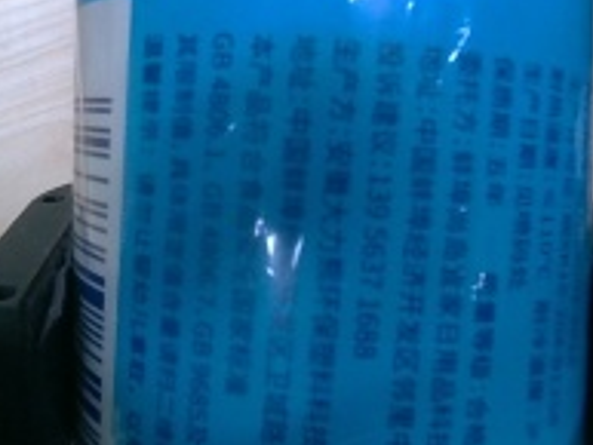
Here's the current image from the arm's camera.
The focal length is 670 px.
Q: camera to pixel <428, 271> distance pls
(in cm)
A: 6.2
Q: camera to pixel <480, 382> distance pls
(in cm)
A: 6.5
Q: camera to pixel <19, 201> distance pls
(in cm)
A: 27.2
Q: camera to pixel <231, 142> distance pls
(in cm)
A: 6.0
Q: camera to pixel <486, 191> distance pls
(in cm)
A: 6.3
